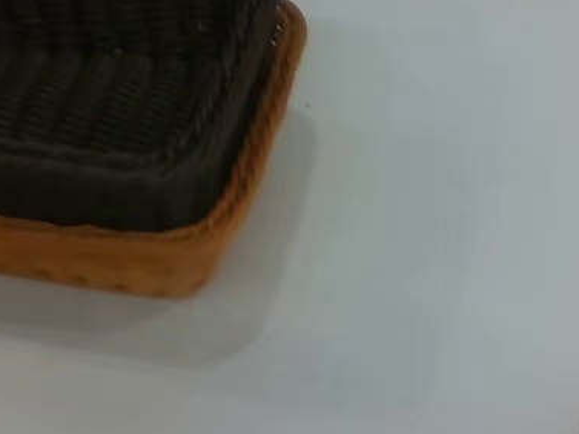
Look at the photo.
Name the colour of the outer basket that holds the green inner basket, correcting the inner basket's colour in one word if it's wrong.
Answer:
Black
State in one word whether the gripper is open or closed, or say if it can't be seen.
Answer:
Unseen
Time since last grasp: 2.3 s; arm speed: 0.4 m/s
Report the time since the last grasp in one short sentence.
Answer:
The time since the last grasp is 2.3 s.
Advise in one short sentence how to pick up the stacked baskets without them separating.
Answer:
Grip the outer basket from below or by its sides so the inner one stays nested in it.
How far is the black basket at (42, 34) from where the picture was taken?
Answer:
Roughly 612 mm
